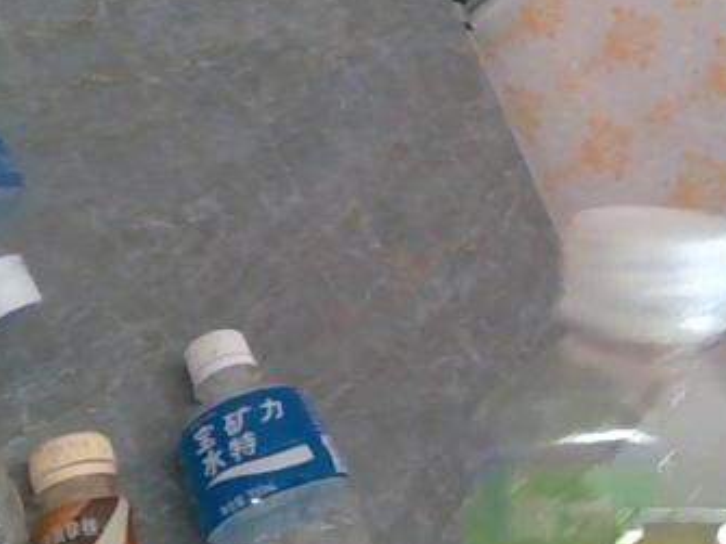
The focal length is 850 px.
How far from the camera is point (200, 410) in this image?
1.335 feet

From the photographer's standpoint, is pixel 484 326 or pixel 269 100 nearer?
pixel 269 100

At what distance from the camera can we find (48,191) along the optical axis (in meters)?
0.40

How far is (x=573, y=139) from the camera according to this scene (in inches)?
30.58

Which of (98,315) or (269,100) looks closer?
(98,315)

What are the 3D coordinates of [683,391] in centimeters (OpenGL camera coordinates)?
(5.6, -2.1, -14.7)

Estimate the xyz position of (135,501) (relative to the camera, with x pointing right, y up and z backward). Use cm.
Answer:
(-9.9, -10.0, -36.6)

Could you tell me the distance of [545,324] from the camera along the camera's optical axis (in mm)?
637

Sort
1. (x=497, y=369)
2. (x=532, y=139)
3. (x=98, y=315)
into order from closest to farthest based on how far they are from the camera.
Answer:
(x=98, y=315)
(x=497, y=369)
(x=532, y=139)

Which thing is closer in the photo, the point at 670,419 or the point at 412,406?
the point at 670,419

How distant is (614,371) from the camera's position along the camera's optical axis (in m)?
0.15

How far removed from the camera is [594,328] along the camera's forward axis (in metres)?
0.15

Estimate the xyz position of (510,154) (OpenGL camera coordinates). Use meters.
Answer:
(0.121, 0.096, -0.705)

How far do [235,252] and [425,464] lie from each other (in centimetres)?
16.5

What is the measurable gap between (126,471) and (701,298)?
28.7 cm

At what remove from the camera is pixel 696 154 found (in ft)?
2.30

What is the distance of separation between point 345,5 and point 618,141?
10.81 inches

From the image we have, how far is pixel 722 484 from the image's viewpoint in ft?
0.47

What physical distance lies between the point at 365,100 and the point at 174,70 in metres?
0.16

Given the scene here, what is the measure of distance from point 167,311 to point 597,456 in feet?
1.01

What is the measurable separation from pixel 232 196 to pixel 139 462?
16.7 centimetres

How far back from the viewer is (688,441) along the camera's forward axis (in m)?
0.14

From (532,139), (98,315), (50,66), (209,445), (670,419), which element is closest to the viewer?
(670,419)
